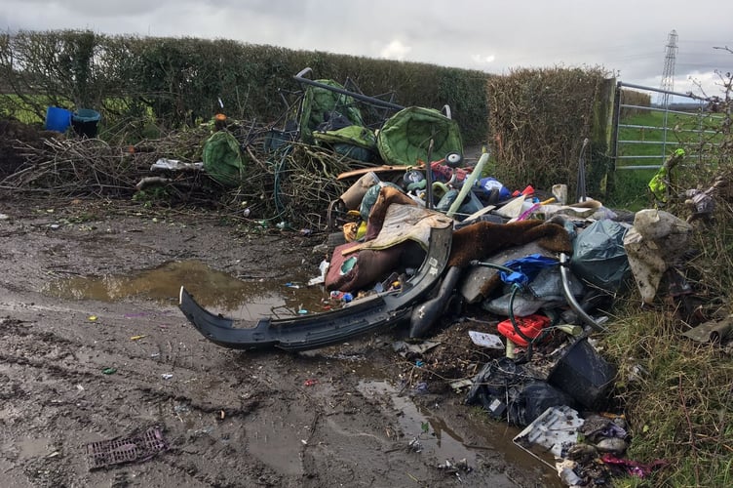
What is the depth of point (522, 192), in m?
6.836
